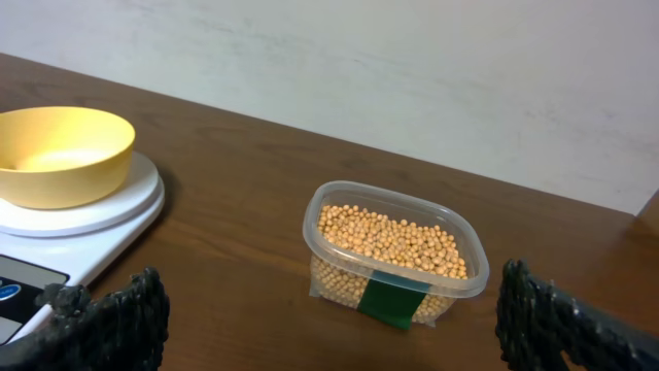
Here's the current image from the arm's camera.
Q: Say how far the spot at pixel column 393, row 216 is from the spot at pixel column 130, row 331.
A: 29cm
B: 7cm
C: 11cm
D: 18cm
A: A
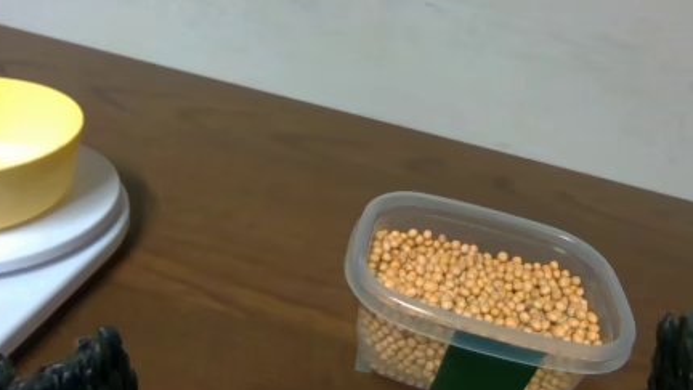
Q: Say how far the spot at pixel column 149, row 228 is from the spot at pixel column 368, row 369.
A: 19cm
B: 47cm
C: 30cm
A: A
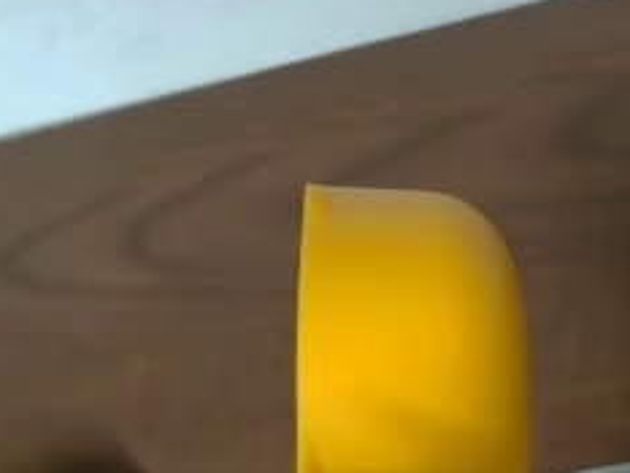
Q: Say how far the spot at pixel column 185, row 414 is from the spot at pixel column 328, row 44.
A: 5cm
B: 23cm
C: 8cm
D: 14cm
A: B
